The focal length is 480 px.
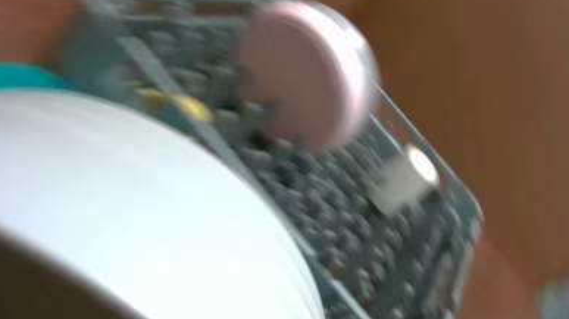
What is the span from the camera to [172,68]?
0.576m

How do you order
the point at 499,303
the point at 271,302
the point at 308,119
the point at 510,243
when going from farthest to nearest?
the point at 510,243 > the point at 499,303 > the point at 308,119 > the point at 271,302

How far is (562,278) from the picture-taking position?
973 millimetres

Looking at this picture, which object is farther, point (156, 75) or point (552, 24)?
point (552, 24)

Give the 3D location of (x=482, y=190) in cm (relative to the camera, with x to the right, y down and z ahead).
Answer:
(45.0, 7.0, 104.6)

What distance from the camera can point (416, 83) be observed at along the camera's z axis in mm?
1102

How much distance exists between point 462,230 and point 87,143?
743 mm

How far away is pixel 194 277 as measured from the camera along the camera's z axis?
67 millimetres

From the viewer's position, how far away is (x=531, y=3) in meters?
0.947

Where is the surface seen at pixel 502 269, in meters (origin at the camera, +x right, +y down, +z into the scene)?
(0.476, 0.240, 0.991)

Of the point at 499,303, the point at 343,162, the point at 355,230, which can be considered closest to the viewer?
the point at 355,230

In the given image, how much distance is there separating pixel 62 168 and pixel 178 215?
0.057 ft

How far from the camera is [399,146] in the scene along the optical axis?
841 millimetres

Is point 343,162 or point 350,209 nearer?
point 350,209

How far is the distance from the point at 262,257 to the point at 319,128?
480 mm

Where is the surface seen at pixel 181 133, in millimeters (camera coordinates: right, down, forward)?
(-91, -23, 442)

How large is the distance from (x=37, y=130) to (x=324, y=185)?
60.8 centimetres

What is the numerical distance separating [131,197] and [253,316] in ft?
0.082

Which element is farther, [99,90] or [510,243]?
[510,243]

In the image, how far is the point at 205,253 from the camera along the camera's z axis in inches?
2.82

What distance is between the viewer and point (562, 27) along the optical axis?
0.921m

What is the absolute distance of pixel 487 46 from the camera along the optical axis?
1.005m

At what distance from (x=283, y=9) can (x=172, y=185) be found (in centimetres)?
48.0
